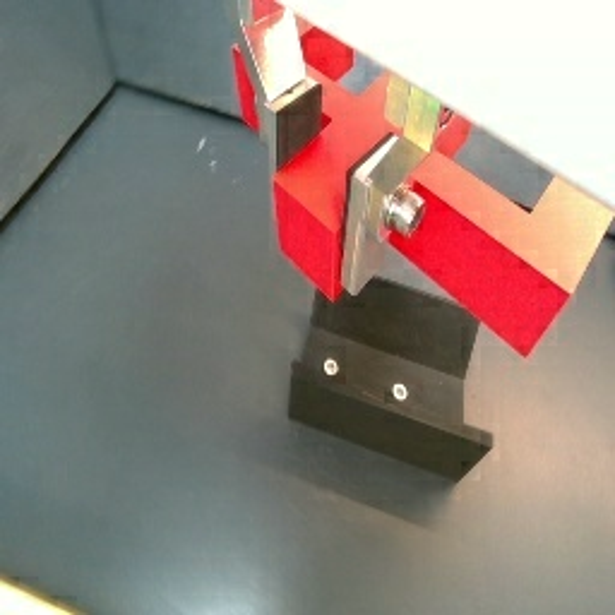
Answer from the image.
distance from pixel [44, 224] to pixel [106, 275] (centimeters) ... 7.8
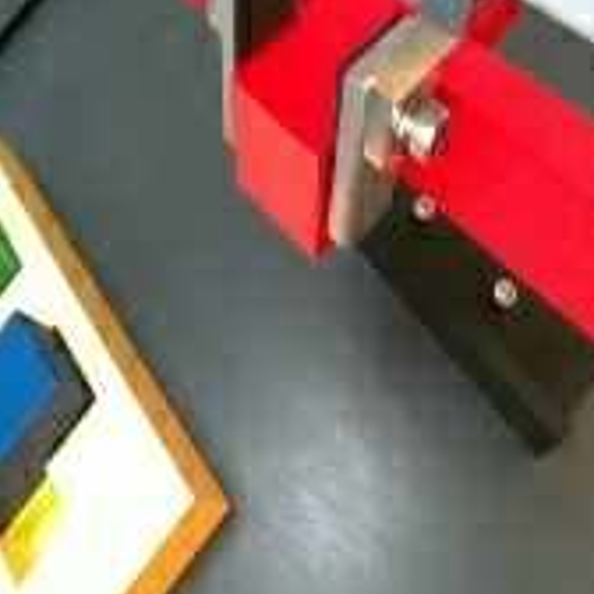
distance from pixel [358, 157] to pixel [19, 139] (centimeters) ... 32.4
